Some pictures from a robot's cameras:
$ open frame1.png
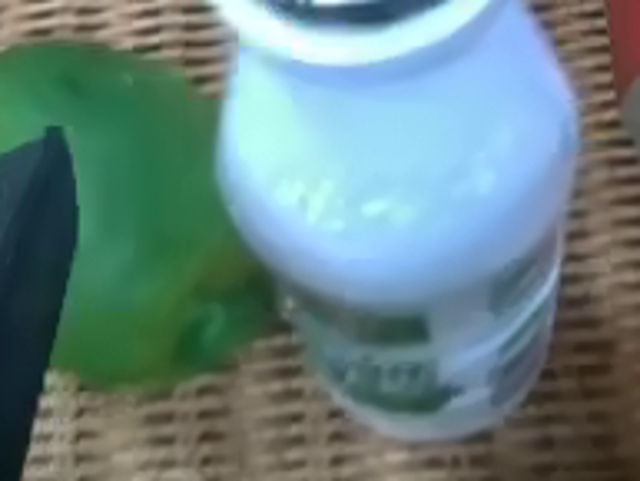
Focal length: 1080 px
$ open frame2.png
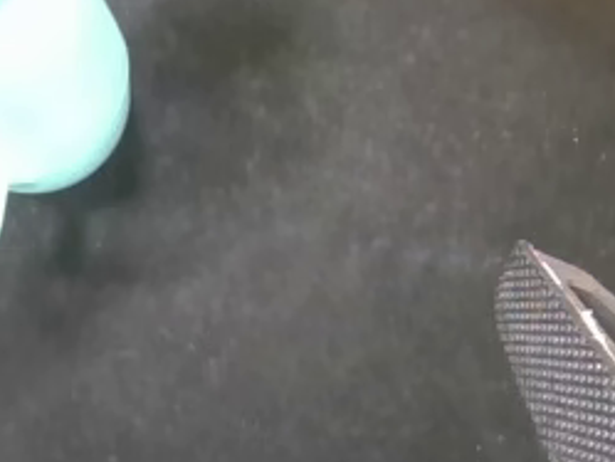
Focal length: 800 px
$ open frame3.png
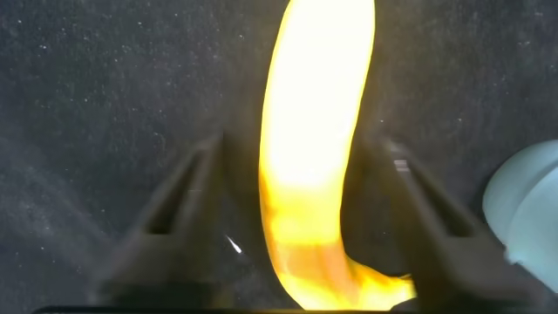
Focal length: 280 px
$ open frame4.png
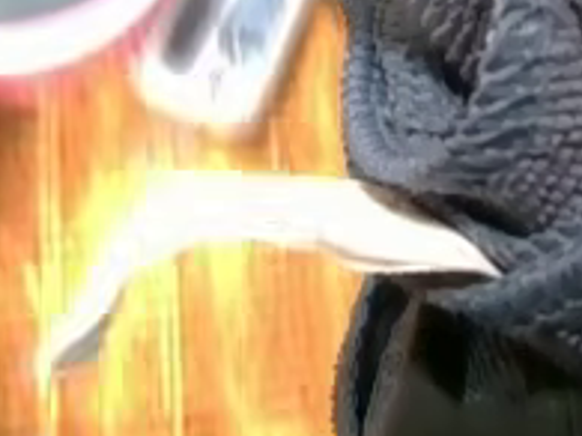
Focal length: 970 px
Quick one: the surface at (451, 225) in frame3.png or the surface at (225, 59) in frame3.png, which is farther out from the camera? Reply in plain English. It's the surface at (225, 59) in frame3.png.
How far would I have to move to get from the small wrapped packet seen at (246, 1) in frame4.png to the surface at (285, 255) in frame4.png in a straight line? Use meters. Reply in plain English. ~0.073 metres
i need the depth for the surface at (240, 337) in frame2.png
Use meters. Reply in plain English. 0.252 metres, roughly.
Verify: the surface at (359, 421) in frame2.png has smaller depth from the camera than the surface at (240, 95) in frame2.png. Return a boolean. true
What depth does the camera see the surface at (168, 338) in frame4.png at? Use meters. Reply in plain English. It's about 0.273 metres away.
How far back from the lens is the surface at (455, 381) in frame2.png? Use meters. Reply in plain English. 0.242 metres or so.
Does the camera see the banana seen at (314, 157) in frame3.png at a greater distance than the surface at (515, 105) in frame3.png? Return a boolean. false
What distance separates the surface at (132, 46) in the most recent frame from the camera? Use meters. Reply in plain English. Roughly 0.275 metres.
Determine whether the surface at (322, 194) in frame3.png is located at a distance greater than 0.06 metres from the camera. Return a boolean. true
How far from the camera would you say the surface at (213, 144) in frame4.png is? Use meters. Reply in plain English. About 0.281 metres from the camera.
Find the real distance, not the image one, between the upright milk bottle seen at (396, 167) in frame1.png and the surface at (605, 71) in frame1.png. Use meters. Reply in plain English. Somewhere around 0.156 metres.
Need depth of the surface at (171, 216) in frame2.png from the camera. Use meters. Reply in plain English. That's 0.269 metres.
